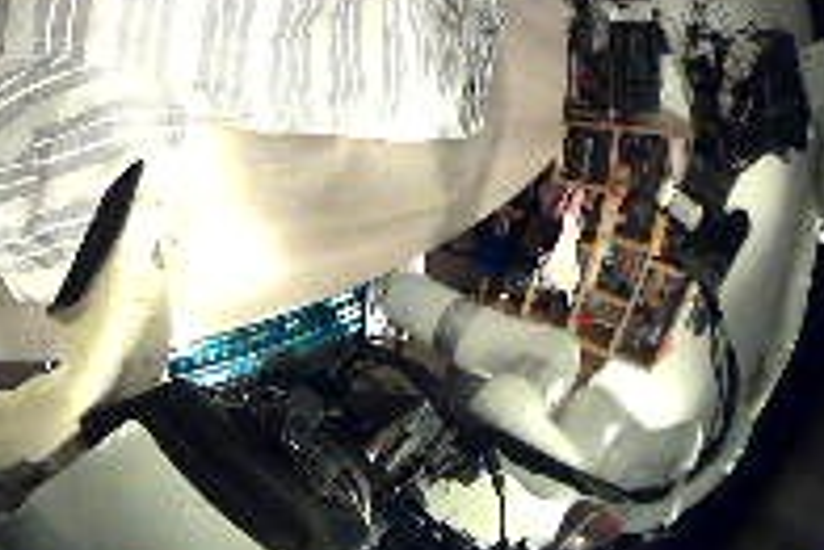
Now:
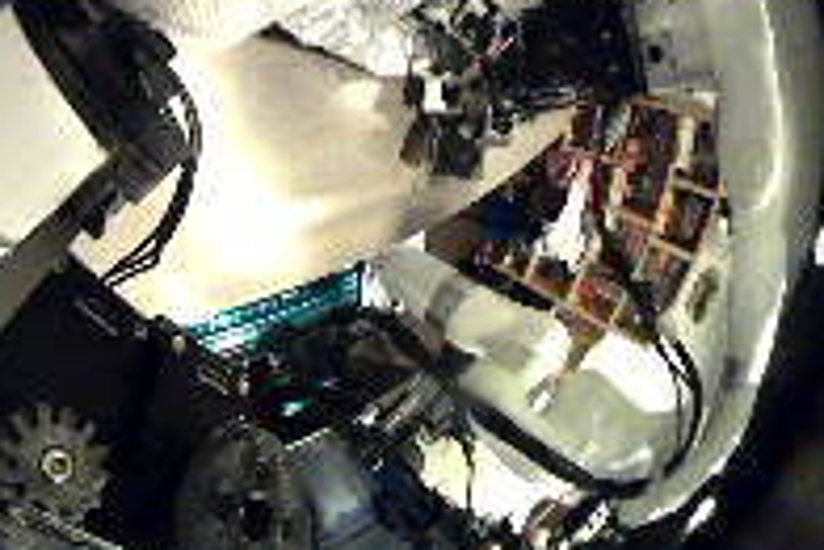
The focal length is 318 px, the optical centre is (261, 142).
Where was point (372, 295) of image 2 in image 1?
[375, 326]
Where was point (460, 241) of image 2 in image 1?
[459, 272]
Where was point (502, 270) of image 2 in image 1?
[500, 305]
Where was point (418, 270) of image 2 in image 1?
[420, 297]
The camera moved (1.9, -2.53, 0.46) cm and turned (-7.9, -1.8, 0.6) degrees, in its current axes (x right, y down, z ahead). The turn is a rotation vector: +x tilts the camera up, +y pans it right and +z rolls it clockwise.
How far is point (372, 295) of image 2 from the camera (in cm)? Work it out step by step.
Match in image 1: (375, 326)
Lens distortion: too large to triangulate
Depth ~ 50.2 cm
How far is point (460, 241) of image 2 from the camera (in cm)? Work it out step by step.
Match in image 1: (459, 272)
Lens distortion: too large to triangulate
Depth ~ 197.8 cm
